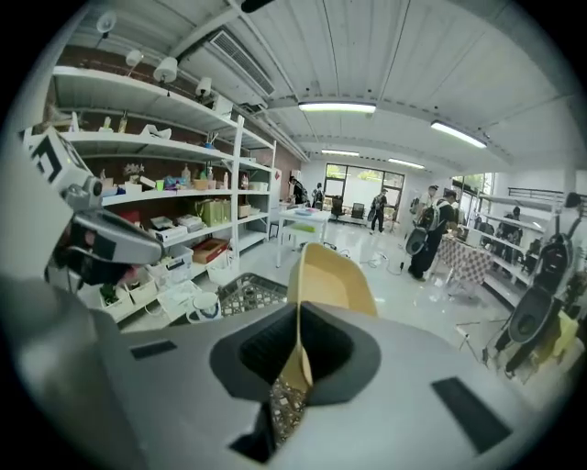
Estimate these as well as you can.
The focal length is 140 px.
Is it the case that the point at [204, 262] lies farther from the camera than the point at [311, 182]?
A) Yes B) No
B
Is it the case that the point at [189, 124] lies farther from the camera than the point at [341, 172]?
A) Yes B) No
B
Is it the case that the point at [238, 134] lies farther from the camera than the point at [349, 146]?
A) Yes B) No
B
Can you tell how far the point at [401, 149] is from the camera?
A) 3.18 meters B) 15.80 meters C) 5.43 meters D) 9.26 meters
A
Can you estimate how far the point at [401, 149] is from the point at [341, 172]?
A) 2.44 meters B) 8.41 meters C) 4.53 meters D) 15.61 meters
A
